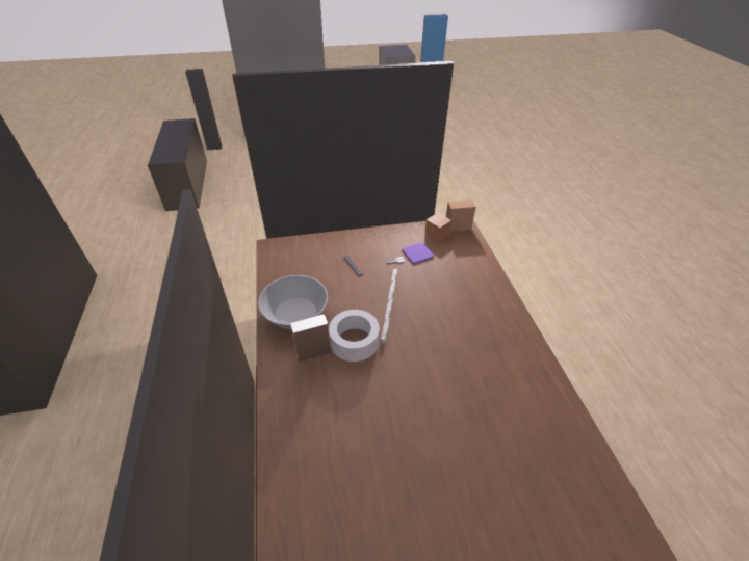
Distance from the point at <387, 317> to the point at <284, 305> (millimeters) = 255
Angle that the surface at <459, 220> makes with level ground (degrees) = 90
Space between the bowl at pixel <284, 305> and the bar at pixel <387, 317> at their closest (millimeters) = 141
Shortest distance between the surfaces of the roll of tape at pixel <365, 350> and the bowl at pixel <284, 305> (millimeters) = 32
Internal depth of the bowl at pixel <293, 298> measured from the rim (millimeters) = 48
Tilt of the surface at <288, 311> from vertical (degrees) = 90
